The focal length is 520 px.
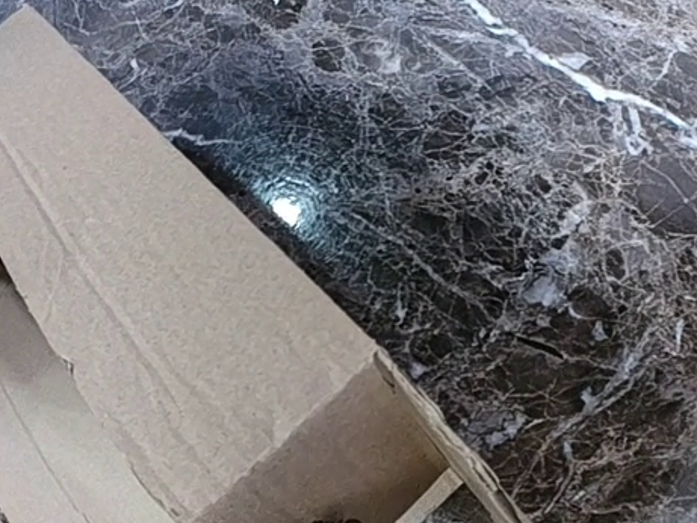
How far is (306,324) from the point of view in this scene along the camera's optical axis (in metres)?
0.092

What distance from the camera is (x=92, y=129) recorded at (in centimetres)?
11.6

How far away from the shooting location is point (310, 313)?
3.66 inches

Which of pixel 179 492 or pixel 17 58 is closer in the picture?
pixel 179 492

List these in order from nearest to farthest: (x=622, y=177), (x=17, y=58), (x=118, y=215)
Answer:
1. (x=118, y=215)
2. (x=17, y=58)
3. (x=622, y=177)

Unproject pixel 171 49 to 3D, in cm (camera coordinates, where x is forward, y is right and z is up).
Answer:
(23.8, -8.9, 10.9)

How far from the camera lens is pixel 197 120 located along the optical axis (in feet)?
0.732

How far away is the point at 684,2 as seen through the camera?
0.179m

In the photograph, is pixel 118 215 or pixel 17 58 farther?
pixel 17 58

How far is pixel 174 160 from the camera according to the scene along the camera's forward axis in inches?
4.29

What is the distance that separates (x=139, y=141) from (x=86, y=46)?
204mm

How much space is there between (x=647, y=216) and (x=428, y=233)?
0.270ft

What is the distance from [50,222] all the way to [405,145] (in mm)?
132

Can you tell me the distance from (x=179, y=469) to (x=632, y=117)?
19.2cm

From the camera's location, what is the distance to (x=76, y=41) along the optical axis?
26.2cm

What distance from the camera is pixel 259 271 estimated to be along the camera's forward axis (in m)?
0.097

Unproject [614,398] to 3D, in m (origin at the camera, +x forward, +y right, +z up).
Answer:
(0.157, 0.091, -0.046)

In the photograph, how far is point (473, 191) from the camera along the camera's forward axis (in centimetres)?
18.5

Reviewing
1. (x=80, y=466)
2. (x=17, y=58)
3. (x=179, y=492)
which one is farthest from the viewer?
(x=80, y=466)

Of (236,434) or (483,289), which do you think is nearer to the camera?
(236,434)

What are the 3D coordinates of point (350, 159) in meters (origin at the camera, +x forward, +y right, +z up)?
(0.200, 0.001, 0.040)

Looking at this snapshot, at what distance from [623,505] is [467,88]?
6.53 inches
